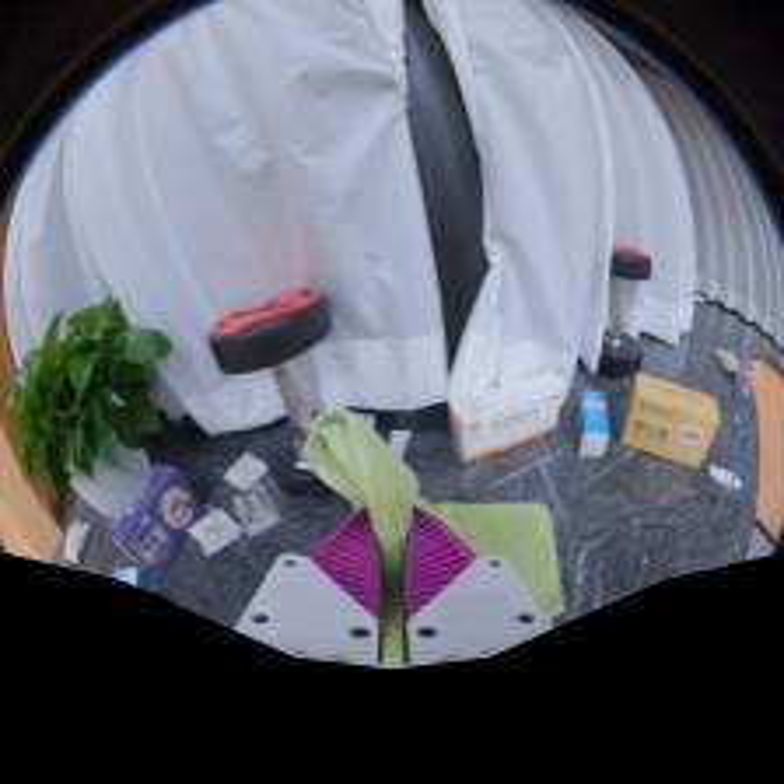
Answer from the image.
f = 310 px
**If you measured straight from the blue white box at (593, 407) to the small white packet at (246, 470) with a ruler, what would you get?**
59.1 cm

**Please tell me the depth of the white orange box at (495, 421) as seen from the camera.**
40.6 cm

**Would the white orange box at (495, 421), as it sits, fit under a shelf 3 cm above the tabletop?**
No

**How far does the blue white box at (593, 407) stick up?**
4.2 cm

